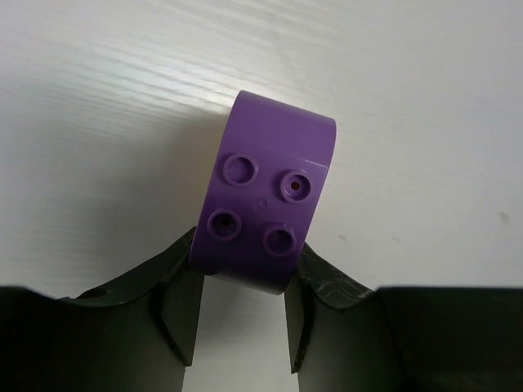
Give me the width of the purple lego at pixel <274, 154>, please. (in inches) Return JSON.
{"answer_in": 1.2}
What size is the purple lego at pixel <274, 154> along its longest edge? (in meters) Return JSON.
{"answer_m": 0.056}
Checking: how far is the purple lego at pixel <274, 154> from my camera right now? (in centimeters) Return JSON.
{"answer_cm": 9.1}
